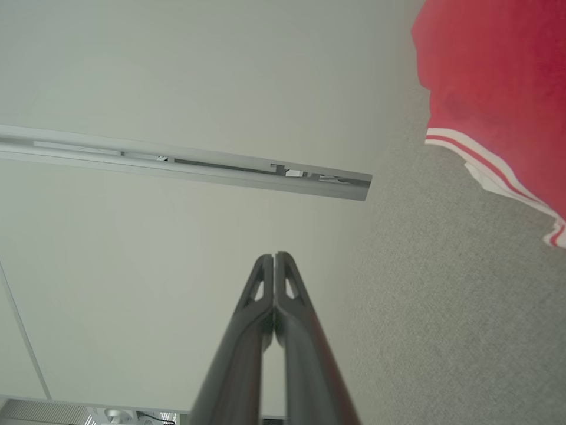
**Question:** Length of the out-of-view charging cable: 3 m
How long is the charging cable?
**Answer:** 3 m

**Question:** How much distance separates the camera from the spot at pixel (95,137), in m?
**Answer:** around 0.690 m

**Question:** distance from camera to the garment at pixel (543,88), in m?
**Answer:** around 0.141 m

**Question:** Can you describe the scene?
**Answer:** A dark two-fingered gripper points towards a grey, carpet-like surface, with a piece of cloth lying at the edge of the view. Pale panels stand beyond it, with a narrow gap between them. The view appears to be turned on its side.

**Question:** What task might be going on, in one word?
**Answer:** Folding

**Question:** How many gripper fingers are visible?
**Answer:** There are two gripper fingers.

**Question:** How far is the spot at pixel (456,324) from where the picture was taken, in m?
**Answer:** around 0.217 m

